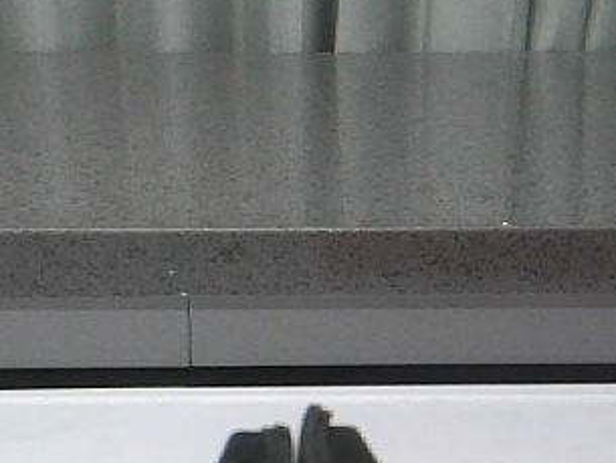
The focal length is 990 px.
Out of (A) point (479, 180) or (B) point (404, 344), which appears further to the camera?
(A) point (479, 180)

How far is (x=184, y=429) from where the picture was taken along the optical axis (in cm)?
52.6

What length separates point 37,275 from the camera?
54.6 cm

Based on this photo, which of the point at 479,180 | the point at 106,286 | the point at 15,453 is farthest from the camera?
the point at 479,180

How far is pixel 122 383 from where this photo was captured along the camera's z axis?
22.80 inches

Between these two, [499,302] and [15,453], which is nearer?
[15,453]

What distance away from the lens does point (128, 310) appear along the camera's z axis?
55.9cm

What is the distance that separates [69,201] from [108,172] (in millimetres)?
61

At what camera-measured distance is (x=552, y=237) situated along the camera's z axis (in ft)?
1.784

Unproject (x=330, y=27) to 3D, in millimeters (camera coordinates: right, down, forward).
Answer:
(24, -223, 1095)

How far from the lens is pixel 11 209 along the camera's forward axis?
0.576m

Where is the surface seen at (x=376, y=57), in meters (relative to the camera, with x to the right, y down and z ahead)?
(0.073, -0.184, 1.059)

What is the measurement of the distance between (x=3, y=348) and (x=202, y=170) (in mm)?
173

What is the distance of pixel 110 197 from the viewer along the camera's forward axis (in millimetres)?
598

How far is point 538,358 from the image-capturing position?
0.581 m

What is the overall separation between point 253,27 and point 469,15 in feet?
0.774

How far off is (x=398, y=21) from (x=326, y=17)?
80 mm

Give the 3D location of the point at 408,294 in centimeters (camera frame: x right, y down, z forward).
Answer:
(5.7, 3.5, 55.5)

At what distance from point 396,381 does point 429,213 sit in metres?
0.102

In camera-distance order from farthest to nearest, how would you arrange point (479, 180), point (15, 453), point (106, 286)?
1. point (479, 180)
2. point (106, 286)
3. point (15, 453)

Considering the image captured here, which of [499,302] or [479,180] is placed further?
[479,180]

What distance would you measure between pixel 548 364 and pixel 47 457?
0.288 m

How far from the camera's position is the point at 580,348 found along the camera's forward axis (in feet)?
1.899
